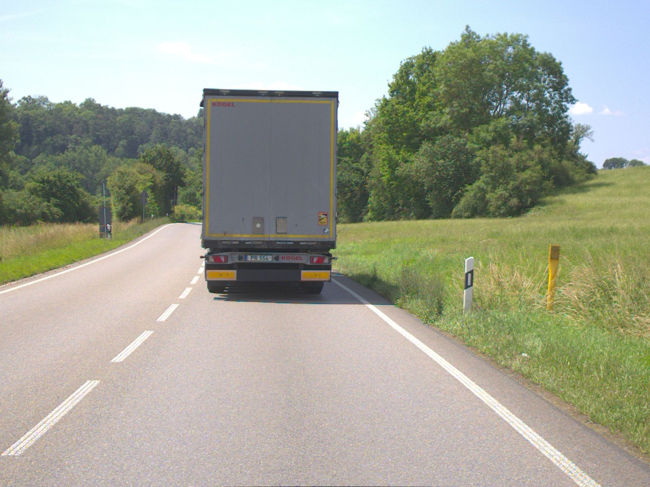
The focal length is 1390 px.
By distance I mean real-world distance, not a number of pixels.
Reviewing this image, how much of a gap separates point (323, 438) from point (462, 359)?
5.83 meters

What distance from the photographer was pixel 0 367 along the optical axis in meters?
14.1

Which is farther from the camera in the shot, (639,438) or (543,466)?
(639,438)

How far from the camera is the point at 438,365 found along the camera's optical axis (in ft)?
48.8

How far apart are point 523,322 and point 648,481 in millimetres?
9945

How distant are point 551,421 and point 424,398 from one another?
1.69 meters

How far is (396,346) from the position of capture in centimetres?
1710

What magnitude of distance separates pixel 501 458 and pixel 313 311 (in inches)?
566

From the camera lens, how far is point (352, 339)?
18.1 metres

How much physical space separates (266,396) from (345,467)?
3.41 metres

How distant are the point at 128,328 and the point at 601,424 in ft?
32.1

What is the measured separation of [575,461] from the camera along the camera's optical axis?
29.5 ft

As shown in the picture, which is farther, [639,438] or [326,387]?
[326,387]

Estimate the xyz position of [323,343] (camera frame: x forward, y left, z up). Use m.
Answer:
(17.32, 0.02, -1.24)

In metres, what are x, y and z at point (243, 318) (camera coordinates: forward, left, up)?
(21.48, 1.26, -1.15)

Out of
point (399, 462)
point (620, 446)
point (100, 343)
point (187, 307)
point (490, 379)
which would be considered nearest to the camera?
point (399, 462)

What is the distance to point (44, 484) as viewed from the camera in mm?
8062

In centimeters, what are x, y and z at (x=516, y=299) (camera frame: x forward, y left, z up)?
(2113, -291, -84)

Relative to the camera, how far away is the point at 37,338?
17.4 metres

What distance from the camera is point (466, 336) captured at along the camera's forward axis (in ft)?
61.2

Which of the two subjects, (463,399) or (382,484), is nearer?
(382,484)

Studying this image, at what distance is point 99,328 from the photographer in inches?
752

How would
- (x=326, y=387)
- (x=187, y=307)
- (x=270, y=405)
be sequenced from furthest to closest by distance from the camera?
(x=187, y=307) > (x=326, y=387) > (x=270, y=405)
